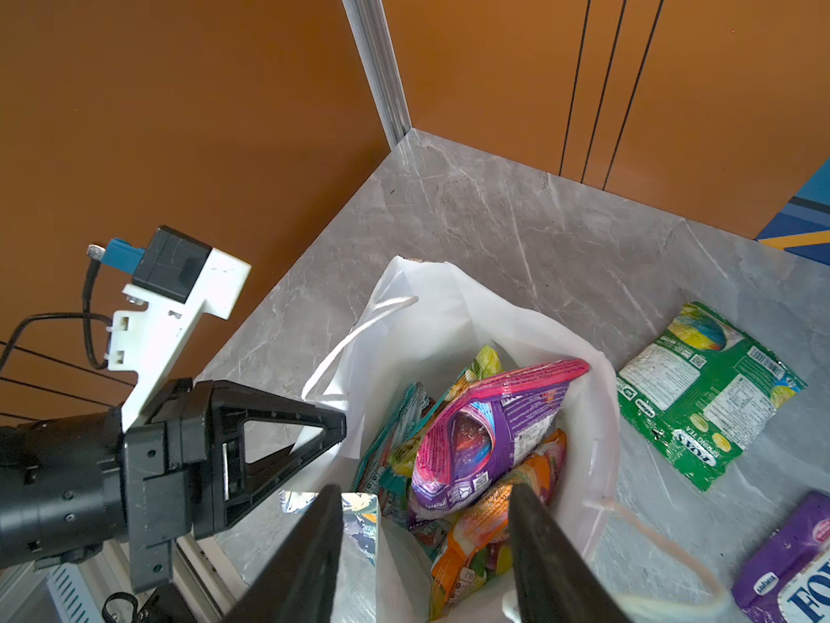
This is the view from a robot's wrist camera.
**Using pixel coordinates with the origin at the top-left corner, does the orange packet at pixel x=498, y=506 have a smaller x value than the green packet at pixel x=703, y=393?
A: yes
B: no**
A

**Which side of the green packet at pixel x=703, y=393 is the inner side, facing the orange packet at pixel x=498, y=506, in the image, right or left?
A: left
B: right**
A

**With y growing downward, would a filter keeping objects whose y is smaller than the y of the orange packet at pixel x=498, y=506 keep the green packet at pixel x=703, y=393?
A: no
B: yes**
B

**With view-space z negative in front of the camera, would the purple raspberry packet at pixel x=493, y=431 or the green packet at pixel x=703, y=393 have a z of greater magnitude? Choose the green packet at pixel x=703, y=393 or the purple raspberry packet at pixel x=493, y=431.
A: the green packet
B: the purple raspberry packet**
A

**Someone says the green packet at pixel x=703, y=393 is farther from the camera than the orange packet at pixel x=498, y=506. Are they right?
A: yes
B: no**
A

